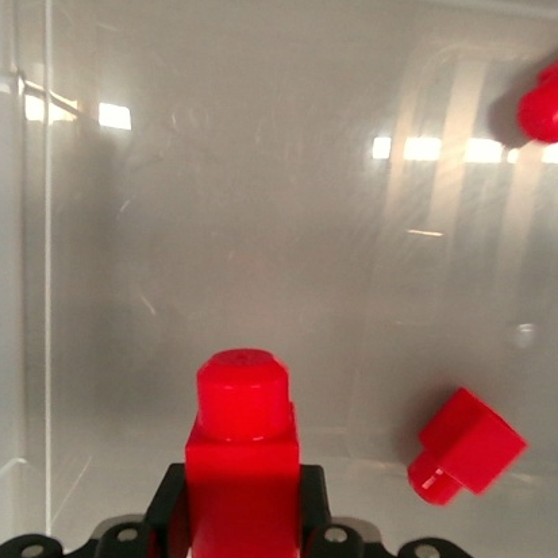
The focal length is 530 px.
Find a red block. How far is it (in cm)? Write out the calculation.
Position in the image: (241, 447)
Edges: (185, 458), (299, 454)
Apparent size = sqrt((299 - 185)^2 + (458 - 454)^2) = 114 px
True size ≈ 3.0 cm
Depth = focal length * true size / apparent size = 530 * 3.0 / 114 = 13.9 cm
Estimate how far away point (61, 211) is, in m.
0.252
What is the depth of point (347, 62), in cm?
24.1
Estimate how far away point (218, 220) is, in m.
0.257
